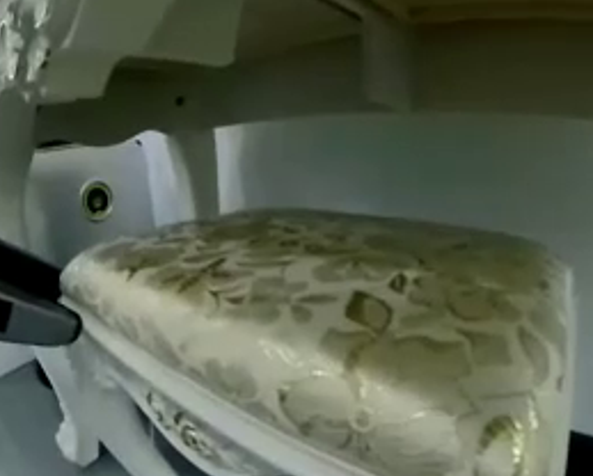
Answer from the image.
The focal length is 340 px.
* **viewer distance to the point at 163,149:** 79 centimeters.
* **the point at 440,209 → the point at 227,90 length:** 41 centimeters.
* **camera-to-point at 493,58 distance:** 31 centimeters.
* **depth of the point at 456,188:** 43 centimeters.
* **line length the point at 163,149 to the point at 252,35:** 43 centimeters.
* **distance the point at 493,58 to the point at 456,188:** 17 centimeters.
